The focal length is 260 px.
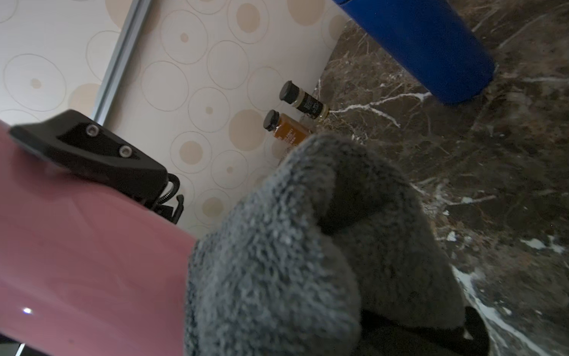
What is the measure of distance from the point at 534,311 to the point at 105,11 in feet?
2.468

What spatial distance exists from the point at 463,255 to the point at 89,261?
0.313 metres

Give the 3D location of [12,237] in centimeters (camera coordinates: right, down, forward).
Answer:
(-9.3, 1.9, 7.8)

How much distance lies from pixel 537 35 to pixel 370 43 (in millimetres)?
277

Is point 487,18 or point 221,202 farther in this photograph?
point 221,202

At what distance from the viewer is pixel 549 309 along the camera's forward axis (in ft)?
0.709

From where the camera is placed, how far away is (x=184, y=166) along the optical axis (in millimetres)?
640

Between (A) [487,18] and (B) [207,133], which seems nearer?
(A) [487,18]

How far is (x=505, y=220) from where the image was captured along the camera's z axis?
0.842 feet

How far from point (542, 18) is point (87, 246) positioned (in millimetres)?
437

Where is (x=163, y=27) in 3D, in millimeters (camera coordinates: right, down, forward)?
(-268, -310, 536)

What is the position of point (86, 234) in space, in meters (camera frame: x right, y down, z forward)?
(-0.074, 0.019, 0.088)

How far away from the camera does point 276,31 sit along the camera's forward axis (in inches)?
24.90

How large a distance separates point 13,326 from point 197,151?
584 millimetres

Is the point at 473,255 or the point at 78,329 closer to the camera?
the point at 78,329

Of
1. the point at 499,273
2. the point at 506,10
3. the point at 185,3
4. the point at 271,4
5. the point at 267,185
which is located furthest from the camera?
the point at 271,4

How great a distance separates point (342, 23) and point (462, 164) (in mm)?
540

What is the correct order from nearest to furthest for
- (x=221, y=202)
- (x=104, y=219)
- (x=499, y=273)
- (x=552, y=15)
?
(x=104, y=219), (x=499, y=273), (x=552, y=15), (x=221, y=202)

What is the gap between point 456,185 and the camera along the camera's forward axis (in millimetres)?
302

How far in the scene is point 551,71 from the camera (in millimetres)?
270

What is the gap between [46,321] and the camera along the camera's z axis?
8.2 cm

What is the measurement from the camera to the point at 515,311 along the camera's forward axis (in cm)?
23.0

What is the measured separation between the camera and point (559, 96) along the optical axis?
25.8cm
